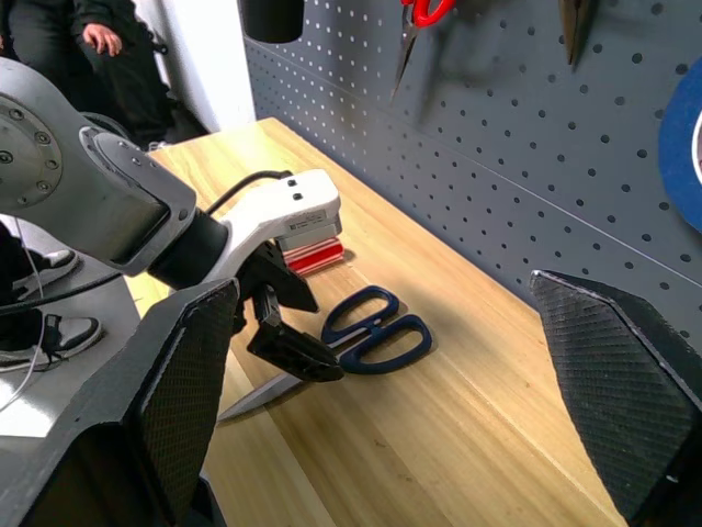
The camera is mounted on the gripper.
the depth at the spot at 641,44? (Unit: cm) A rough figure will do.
25 centimeters

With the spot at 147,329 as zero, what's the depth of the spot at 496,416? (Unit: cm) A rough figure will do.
24 centimeters

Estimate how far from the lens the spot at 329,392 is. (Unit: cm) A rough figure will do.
34 centimeters

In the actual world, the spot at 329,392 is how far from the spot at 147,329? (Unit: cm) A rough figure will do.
28 centimeters

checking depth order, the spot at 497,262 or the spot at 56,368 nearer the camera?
the spot at 497,262

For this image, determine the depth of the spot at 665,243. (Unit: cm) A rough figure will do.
29 centimeters

